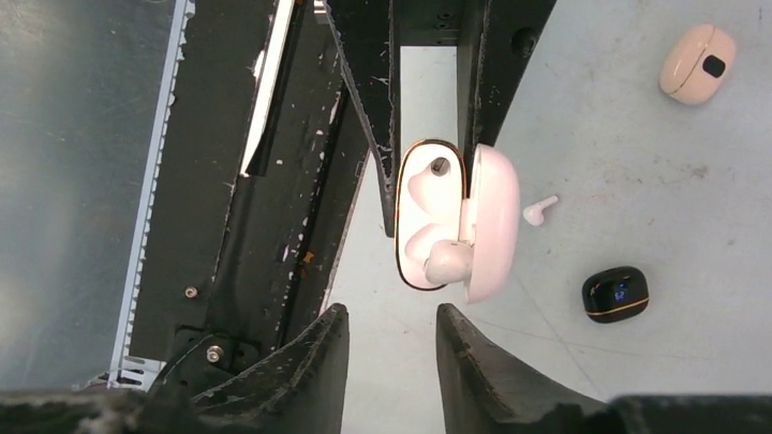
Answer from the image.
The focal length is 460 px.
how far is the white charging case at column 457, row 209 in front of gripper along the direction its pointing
~0.032 metres
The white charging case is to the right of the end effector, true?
Yes
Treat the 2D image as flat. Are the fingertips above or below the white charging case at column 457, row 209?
Below
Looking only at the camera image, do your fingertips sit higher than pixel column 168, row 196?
No
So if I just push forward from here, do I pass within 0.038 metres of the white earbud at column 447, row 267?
Yes
